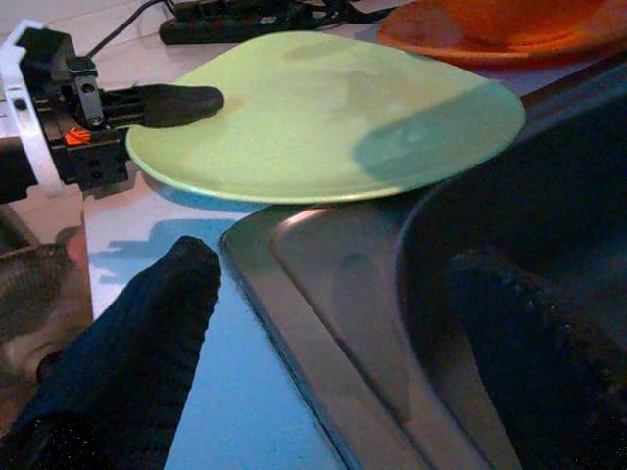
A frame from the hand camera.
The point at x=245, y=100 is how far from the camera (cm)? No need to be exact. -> 28
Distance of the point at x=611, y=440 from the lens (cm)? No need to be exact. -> 6
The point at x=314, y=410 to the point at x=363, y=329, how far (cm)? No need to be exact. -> 3
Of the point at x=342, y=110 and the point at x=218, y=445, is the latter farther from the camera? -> no
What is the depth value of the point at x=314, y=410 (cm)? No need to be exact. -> 13
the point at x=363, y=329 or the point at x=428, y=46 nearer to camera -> point at x=363, y=329
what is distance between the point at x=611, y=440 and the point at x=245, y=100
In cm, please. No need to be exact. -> 27
